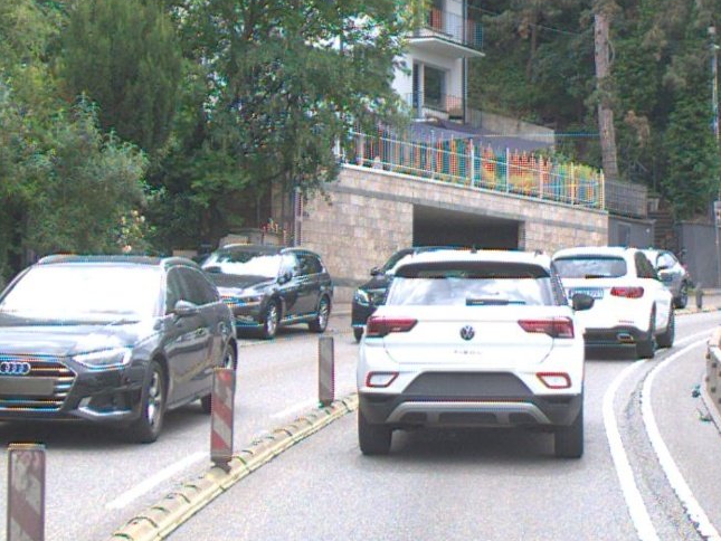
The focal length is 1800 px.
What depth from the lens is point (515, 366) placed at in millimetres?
13082

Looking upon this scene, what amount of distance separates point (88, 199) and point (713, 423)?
15.3 meters

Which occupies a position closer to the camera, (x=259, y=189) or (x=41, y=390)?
(x=41, y=390)

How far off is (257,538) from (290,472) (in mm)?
3022

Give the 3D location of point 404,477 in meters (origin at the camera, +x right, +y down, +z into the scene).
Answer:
(0.31, 1.39, 12.74)

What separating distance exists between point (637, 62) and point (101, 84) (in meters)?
38.1

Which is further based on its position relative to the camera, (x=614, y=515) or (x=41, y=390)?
(x=41, y=390)

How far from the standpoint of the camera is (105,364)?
1451 cm

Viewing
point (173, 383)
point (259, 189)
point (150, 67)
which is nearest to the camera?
point (173, 383)

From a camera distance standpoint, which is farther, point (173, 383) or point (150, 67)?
point (150, 67)

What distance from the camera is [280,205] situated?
43129 mm

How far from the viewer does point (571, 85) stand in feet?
235

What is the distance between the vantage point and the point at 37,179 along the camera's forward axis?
96.4 feet

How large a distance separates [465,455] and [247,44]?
86.4 ft

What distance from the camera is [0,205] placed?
2892 centimetres

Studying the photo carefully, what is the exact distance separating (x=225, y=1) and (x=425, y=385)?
27367 mm

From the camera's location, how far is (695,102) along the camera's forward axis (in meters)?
63.2

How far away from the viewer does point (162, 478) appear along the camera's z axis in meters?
12.5

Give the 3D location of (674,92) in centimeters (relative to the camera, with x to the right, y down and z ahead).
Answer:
(1261, -684, 7189)

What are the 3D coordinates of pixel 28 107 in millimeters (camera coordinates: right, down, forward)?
(-4615, -2156, 25328)

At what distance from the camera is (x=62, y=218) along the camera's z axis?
29.6m

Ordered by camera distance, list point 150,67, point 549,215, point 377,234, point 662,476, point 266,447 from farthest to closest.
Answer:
point 549,215
point 377,234
point 150,67
point 266,447
point 662,476

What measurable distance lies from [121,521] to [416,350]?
129 inches
